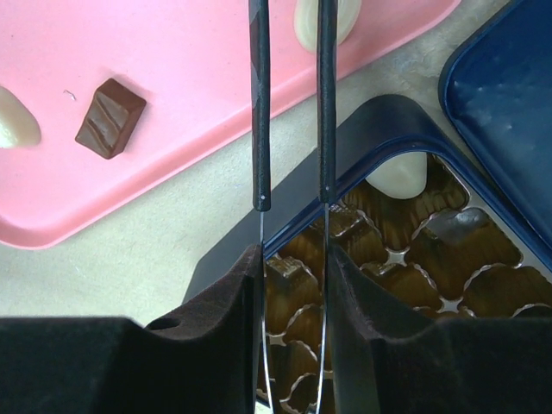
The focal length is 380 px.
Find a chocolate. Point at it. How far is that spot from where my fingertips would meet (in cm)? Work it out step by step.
Where the fingertips would meet: pixel (295, 251), depth ≈ 15.0 cm
Chocolate: pixel (118, 105), depth ≈ 17.6 cm
Forward = object depth − fingertip depth = 17.6 − 15.0 = 2.6 cm
Right of the fingertips ≈ -8.4 cm
Down from the fingertips ≈ -6.6 cm
Distance = √(forward² + right² + down²) = √(2.6² + (-8.4)² + (-6.6)²) = 11.0 cm
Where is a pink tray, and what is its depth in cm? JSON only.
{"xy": [44, 47], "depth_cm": 17.5}
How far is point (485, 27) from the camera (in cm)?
15.9
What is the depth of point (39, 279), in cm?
26.7
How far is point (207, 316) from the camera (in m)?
0.078
